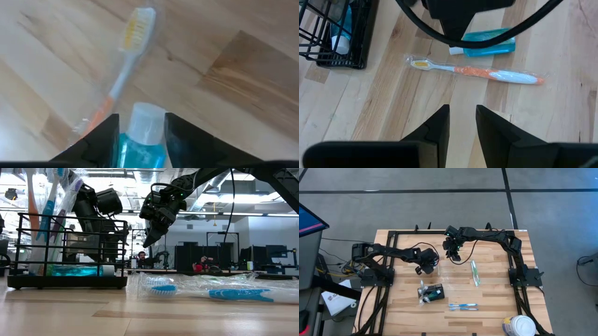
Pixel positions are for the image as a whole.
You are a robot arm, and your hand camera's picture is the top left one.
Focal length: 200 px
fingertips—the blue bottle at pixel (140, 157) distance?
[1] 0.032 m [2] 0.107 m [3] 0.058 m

1

